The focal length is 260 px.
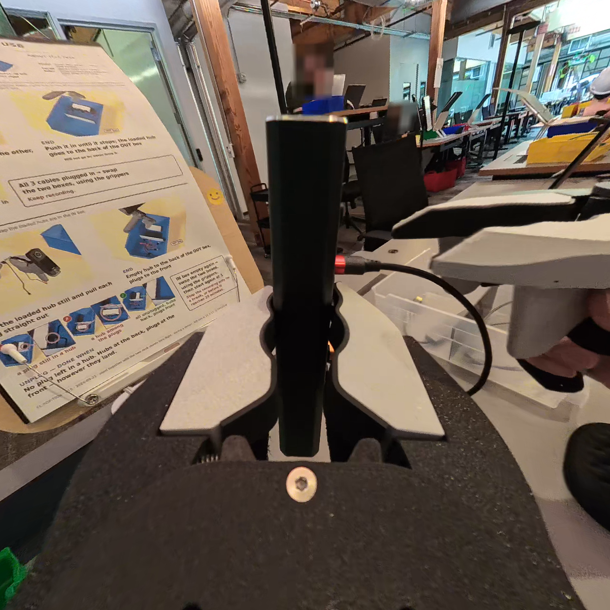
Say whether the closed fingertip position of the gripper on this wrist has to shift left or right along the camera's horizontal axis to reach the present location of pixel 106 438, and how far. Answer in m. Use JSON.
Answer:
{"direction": "left", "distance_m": 0.046}

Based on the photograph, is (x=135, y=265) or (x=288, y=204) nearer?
(x=288, y=204)

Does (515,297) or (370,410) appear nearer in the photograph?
(370,410)

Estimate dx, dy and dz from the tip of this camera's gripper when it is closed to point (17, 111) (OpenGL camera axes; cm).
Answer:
(-31.0, 20.0, -13.3)

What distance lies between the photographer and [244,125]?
2.61 meters

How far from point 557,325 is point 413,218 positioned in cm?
7.7

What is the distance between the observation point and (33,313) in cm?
26.7

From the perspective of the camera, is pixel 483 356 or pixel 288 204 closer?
pixel 288 204

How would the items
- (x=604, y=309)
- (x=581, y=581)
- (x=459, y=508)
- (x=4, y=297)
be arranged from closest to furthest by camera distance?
(x=459, y=508) < (x=604, y=309) < (x=581, y=581) < (x=4, y=297)

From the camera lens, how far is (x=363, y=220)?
3.22 meters

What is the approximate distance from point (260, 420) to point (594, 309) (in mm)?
130

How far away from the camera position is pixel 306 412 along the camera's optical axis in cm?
12.5

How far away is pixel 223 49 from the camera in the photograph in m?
2.29

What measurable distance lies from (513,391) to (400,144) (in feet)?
4.74

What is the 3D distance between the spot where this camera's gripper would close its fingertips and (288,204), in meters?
0.07

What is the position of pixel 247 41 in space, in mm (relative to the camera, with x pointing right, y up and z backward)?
(-937, 4266, -4138)

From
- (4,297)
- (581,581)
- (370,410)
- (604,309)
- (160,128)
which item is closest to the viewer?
(370,410)

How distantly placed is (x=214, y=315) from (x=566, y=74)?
7761mm

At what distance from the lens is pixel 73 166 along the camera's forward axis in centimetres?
29.1

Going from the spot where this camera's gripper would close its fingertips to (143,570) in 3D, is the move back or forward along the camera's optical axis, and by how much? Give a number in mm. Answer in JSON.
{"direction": "back", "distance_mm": 105}

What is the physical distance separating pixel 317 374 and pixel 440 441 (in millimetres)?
61

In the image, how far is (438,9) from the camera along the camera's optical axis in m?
4.27

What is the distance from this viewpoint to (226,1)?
2.80m

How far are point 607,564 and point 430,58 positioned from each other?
694.6 cm

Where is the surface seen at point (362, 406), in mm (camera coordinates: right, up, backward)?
(15, -27, -68)

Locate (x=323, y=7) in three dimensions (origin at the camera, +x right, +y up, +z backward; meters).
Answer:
(0.310, 4.966, -4.271)

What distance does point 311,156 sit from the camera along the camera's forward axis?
75 mm
